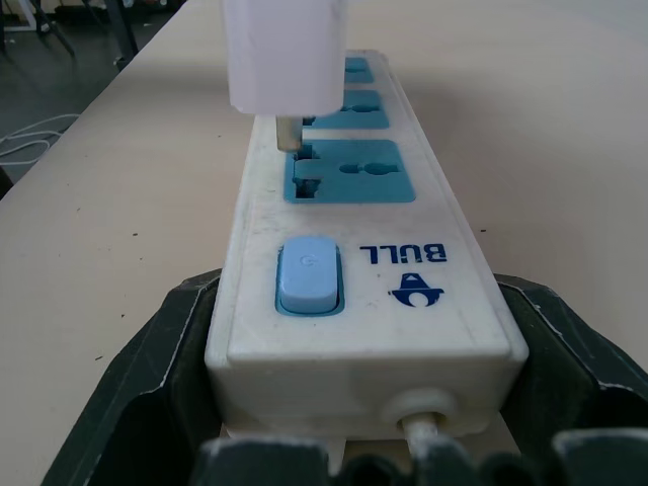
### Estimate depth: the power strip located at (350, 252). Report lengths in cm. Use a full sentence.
Seen from the camera, the power strip located at (350, 252) lies at a depth of 8 centimetres.

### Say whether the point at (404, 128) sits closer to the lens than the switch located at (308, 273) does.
Nope.

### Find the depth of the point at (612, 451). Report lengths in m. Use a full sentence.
The point at (612, 451) sits 0.05 metres from the camera.

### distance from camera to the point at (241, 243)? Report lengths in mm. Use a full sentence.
Relative to the camera, the point at (241, 243) sits at a depth of 81 millimetres.

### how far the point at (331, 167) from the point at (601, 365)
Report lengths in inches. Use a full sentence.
Measured point to point, the point at (331, 167) and the point at (601, 365) are 3 inches apart.

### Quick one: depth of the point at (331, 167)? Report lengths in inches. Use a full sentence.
The point at (331, 167) appears at a camera distance of 4 inches.

